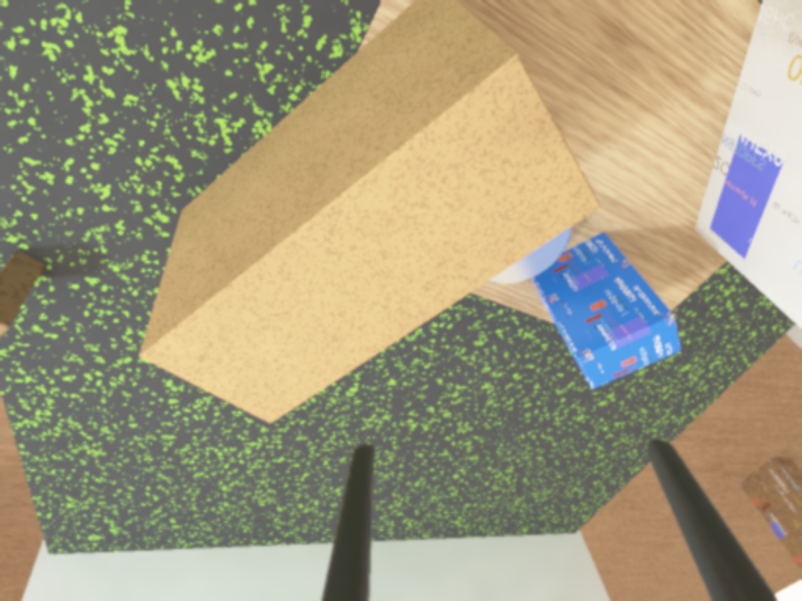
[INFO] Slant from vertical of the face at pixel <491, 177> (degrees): 90
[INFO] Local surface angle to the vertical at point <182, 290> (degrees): 0
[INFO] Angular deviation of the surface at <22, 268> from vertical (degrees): 0
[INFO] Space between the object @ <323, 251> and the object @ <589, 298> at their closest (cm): 14
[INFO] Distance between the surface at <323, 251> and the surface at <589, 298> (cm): 25
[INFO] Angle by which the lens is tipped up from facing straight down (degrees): 42
